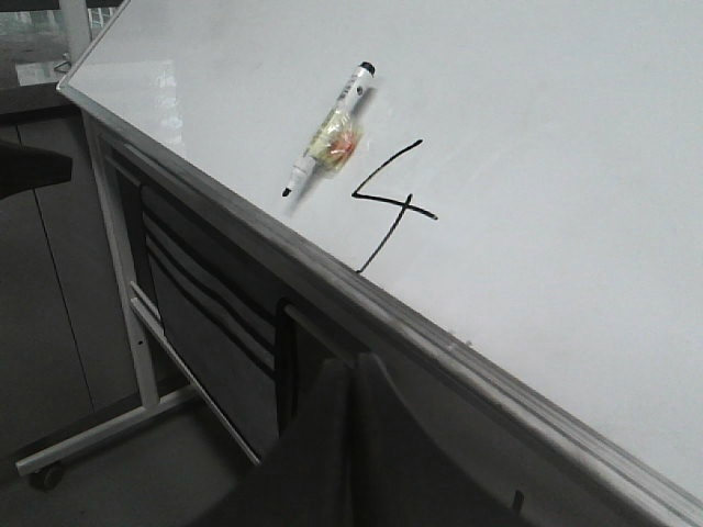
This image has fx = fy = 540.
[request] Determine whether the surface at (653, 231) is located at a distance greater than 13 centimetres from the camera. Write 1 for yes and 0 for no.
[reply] 1
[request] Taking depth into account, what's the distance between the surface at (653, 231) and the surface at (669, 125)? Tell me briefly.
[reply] 6.6 centimetres or so.
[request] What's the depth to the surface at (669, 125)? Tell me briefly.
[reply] 30.8 centimetres.
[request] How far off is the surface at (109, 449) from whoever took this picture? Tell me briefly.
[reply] Looks like 127.9 centimetres.
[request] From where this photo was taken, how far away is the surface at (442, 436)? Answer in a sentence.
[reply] The surface at (442, 436) sits about 42.1 centimetres away.
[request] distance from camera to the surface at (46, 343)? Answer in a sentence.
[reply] I'd estimate 111.7 centimetres.
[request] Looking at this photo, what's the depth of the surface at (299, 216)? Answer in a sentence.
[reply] The surface at (299, 216) sits about 44.3 centimetres away.
